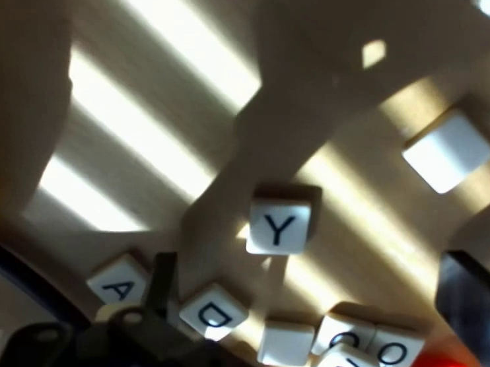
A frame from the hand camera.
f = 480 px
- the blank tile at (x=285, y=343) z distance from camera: 0.18 m.
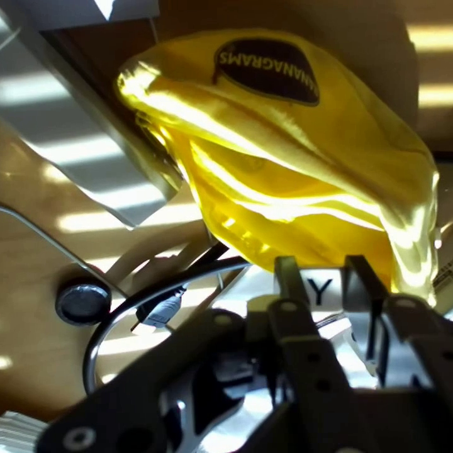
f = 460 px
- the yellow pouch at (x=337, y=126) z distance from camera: 0.21 m.
